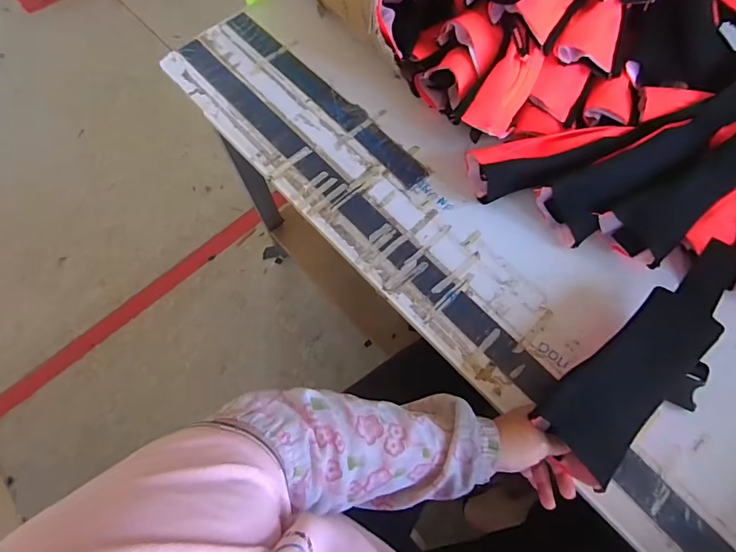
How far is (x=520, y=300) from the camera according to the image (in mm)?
570

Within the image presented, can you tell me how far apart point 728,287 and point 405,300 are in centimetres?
39.8

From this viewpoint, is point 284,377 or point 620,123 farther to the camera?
point 284,377

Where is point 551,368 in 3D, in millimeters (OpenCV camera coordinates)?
(215, 106, 532)

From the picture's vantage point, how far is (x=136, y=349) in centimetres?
132.4

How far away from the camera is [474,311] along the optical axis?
1.856ft

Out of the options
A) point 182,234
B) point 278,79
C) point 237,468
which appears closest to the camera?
point 237,468

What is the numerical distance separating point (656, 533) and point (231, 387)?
3.512 feet

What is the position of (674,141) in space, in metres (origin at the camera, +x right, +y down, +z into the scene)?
(0.394, -0.173, 0.557)

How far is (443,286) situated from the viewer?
580 mm

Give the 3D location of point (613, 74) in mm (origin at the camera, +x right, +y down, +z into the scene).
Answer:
(336, -274, 591)

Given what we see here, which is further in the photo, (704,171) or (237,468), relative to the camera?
(704,171)

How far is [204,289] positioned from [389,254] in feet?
3.04

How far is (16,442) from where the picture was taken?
122.4 centimetres

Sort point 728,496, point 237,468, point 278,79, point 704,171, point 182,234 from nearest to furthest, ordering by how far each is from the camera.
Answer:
point 237,468, point 728,496, point 704,171, point 278,79, point 182,234

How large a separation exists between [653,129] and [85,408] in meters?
1.42

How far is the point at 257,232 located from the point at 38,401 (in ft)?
2.28

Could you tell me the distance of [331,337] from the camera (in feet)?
4.34

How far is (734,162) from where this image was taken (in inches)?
21.61

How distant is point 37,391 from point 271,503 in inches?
50.41

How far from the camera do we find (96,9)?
72.01 inches

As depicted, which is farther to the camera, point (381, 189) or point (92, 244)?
point (92, 244)

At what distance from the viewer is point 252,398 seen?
1.272ft
